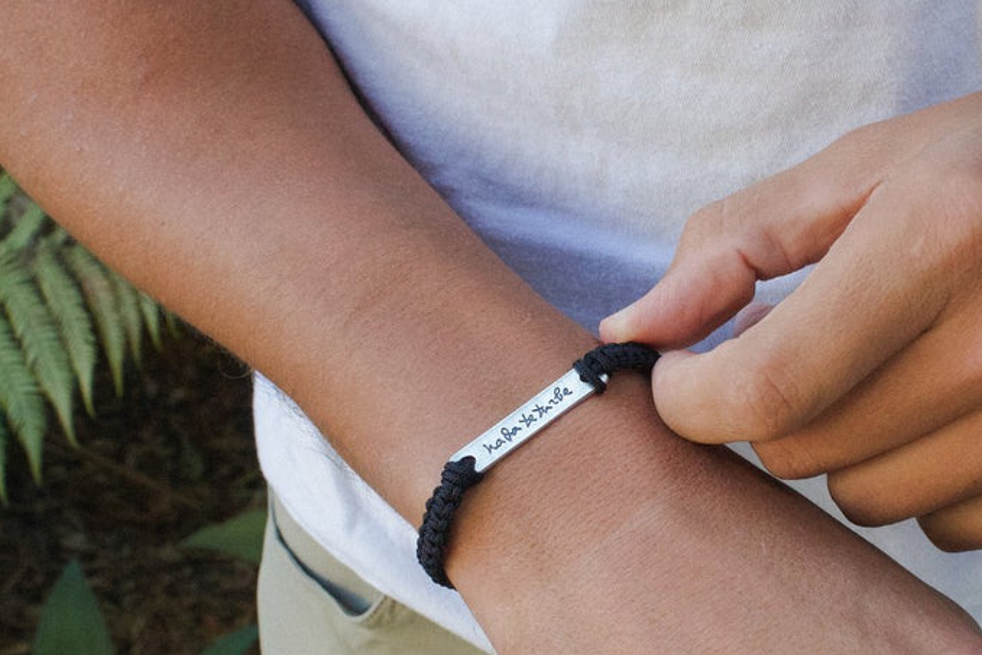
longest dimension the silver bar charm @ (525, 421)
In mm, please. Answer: Roughly 38 mm.
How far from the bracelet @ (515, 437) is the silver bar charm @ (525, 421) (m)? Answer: Roughly 0.004 m.
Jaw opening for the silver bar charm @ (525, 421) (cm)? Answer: Roughly 0.6 cm.
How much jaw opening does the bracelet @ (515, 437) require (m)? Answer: Roughly 0.007 m.
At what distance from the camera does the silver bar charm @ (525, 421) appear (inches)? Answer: Roughly 15.0 in.
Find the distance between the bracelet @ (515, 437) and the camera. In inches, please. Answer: Roughly 14.9 in.
